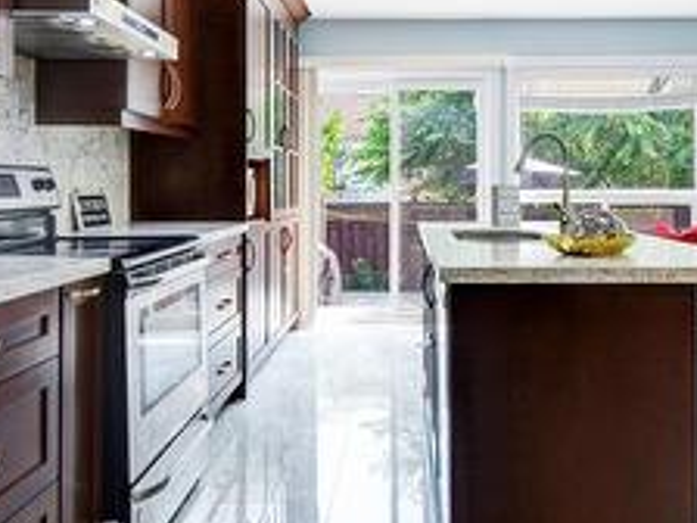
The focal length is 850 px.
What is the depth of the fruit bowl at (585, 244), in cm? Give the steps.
Endpoints: (549, 245), (631, 246)
Actual size ≈ 21.1 cm
Apparent size = sqrt((631 - 549)^2 + (246 - 245)^2) = 82 px
Depth = focal length * actual size / apparent size = 850 * 21.1 / 82 = 218.7 cm
